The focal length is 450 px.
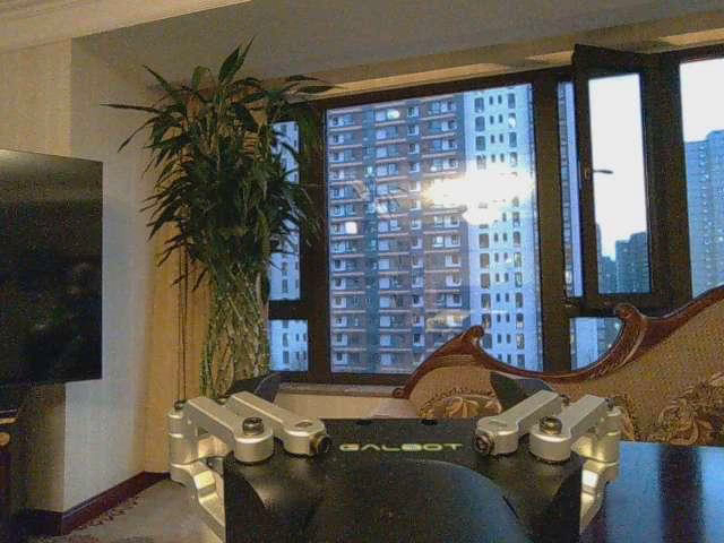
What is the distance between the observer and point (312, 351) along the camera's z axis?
2397mm

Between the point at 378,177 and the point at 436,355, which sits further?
the point at 378,177

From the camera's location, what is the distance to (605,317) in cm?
208.5

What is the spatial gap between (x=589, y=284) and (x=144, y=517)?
219.0cm

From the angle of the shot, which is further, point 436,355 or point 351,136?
point 351,136

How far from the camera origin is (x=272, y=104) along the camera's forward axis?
1.83 meters

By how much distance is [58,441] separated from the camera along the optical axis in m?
1.73

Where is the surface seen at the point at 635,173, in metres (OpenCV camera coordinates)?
(1.267, -0.476, 2.063)

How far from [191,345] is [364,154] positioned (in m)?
1.31

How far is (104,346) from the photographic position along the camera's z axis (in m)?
1.89

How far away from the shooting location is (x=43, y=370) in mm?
1519

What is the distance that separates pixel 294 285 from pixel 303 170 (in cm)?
61.6

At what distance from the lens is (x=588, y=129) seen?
205.2 cm

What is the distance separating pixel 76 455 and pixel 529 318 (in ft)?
6.79

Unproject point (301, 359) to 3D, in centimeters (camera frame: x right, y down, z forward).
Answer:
(-33.1, 44.8, 240.6)

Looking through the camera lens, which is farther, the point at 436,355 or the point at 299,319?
the point at 299,319

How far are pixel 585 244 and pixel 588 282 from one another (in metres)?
0.17

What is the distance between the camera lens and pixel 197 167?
164.6 cm

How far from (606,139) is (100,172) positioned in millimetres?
2184

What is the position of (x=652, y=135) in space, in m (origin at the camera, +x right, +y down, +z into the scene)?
(1.343, -0.653, 2.056)

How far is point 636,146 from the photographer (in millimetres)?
2065
